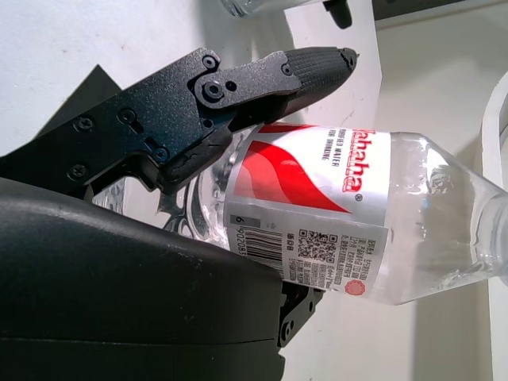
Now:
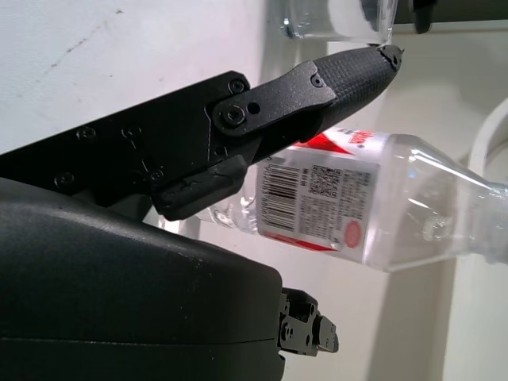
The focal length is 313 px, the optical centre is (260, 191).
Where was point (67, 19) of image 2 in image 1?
out of view
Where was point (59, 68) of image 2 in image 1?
out of view
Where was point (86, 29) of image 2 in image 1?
out of view
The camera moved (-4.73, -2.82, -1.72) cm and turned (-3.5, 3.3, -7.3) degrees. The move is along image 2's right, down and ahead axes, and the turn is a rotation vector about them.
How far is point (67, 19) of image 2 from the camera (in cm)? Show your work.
Same point in image 1: out of view, so can't triangulate
Estimated depth ≈ 10.6 cm
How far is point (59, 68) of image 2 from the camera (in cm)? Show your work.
Same point in image 1: out of view, so can't triangulate
Estimated depth ≈ 10.7 cm
